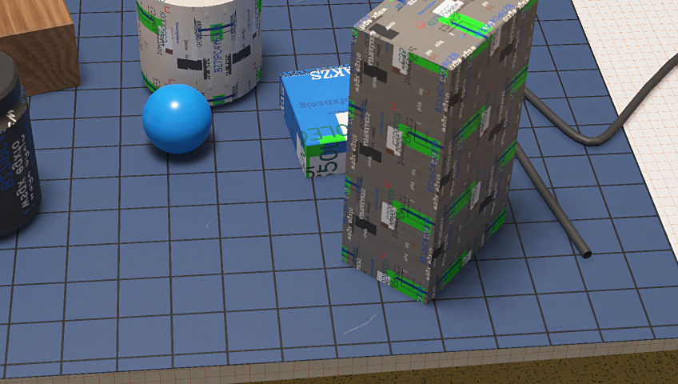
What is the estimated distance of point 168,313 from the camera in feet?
2.501

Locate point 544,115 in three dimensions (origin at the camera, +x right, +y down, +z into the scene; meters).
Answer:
(0.133, -0.049, 0.898)

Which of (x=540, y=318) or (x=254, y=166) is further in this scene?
(x=254, y=166)

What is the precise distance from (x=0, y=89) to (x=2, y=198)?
0.222 ft

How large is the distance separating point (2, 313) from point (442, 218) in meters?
0.245

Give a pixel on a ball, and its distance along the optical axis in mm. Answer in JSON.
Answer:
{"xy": [177, 118], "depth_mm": 832}

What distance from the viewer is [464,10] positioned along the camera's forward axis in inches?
27.51

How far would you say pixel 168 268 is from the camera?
0.788 meters

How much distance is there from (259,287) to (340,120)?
12.8 cm

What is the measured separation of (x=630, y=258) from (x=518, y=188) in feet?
0.275

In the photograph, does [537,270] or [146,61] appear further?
[146,61]

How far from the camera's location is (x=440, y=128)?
2.258ft

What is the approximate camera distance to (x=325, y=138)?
83.5cm

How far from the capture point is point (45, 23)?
2.857 ft

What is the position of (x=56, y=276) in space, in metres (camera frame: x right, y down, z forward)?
(-0.159, 0.047, 0.780)

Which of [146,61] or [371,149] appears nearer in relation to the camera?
[371,149]

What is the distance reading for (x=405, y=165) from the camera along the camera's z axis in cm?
71.9

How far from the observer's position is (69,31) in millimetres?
877
